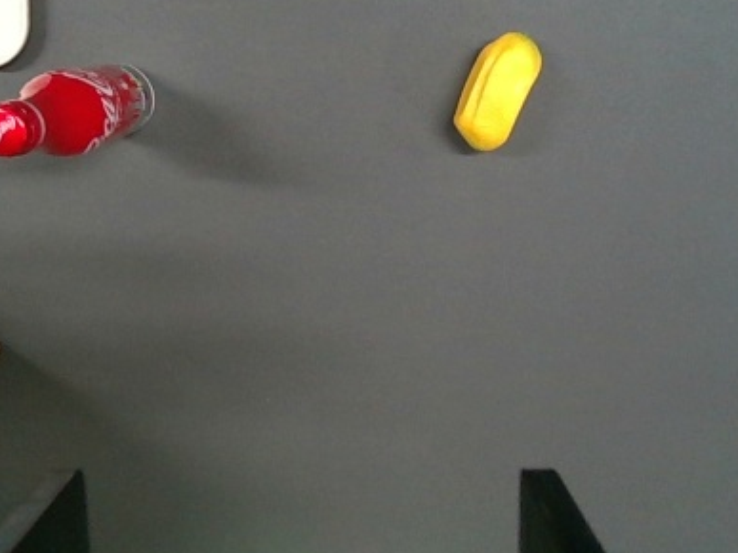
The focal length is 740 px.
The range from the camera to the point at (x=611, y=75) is 52.7 cm.
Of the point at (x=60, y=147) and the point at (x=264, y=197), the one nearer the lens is the point at (x=60, y=147).
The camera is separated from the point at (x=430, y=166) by 54.6 cm.
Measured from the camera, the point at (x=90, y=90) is 42.1 cm away.
